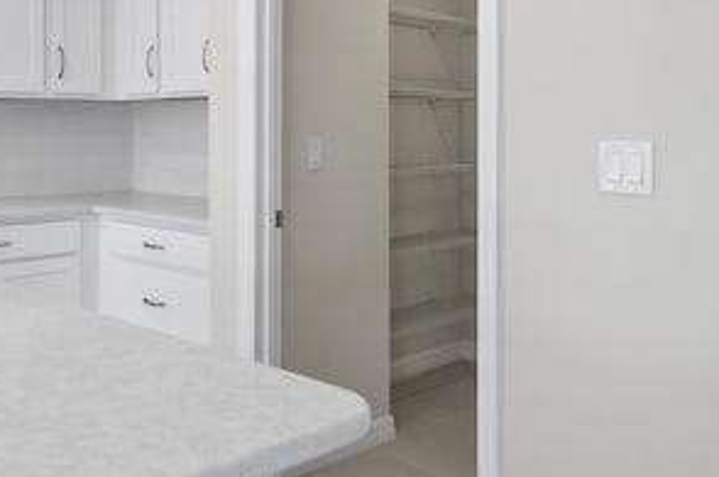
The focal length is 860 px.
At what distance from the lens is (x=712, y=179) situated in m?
1.85

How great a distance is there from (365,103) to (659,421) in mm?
1749

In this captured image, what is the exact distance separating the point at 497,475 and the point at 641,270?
2.10ft

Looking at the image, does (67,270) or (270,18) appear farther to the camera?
(67,270)

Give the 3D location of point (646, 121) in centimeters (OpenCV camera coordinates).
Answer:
(61, -26, 192)

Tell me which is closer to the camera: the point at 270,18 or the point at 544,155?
the point at 544,155

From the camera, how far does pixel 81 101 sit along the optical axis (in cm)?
410

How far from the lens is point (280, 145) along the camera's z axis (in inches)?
111

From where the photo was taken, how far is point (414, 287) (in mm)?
4523

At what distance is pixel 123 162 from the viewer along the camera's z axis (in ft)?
14.6

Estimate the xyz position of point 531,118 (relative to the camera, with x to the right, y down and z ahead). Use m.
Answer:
(0.40, -0.29, 2.09)

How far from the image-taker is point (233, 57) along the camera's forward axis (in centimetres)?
280

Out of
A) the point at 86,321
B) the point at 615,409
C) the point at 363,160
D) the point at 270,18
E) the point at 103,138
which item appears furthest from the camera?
the point at 103,138

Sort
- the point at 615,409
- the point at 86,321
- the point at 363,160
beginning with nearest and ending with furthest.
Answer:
the point at 86,321 → the point at 615,409 → the point at 363,160

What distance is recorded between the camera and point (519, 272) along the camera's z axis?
2154mm

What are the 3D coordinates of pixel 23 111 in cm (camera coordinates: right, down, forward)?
(-165, -62, 399)

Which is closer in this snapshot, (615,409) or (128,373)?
(128,373)

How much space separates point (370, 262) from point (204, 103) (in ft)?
4.08

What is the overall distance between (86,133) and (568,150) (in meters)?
2.93

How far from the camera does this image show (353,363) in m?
3.40

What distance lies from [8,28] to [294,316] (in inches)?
71.4

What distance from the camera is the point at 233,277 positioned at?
289cm

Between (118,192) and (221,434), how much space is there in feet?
11.9
